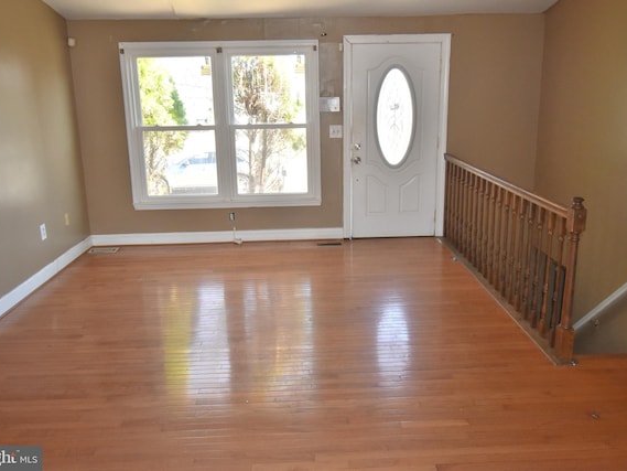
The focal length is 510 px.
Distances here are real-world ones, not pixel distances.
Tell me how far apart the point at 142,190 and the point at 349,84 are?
2397mm

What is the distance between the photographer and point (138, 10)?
481cm

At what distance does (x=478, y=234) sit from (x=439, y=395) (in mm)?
2226

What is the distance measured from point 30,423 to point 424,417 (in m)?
1.81

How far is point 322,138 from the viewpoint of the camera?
5.31 metres

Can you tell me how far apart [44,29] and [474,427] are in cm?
465

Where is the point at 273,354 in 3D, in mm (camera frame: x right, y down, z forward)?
(-231, 693, 3000)

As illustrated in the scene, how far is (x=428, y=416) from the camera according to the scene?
237 cm

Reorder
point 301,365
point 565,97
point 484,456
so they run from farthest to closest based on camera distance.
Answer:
point 565,97 > point 301,365 > point 484,456

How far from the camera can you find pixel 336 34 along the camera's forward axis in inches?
201

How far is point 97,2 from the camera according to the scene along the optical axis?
4.64 meters

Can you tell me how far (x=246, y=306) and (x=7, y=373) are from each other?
152 centimetres

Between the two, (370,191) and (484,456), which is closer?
(484,456)

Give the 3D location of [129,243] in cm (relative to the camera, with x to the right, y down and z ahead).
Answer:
(-196, 8, 549)

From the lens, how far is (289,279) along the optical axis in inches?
170

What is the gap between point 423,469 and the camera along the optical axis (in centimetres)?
204

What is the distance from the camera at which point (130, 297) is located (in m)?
3.98

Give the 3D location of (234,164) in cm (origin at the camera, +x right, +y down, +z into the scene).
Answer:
(-82, -73, 535)

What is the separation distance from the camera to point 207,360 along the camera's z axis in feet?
9.68

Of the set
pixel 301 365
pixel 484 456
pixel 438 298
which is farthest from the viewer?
pixel 438 298

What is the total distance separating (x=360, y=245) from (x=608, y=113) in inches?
98.1

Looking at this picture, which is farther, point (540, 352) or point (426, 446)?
point (540, 352)

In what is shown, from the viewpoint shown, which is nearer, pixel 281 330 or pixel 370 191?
pixel 281 330
